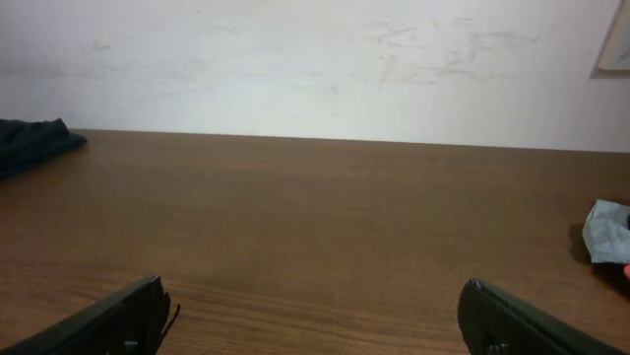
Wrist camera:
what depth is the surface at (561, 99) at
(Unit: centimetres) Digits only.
53.4

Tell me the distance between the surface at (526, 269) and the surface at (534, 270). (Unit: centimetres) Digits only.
0.7

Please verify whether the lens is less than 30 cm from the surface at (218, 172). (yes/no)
no

